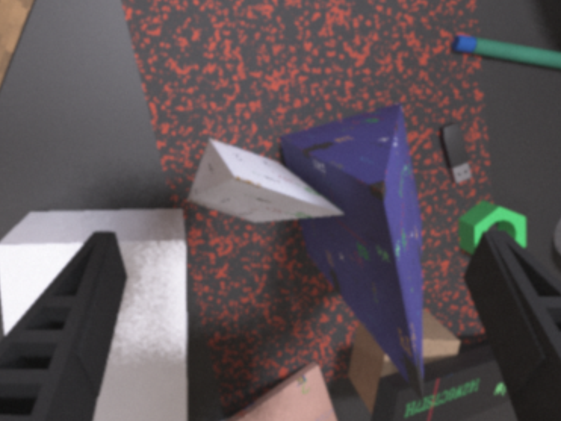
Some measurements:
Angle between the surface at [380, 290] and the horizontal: 90°
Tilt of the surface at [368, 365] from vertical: 0°
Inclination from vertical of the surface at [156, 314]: 90°
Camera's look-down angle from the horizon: 71°
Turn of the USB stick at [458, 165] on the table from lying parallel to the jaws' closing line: 70°
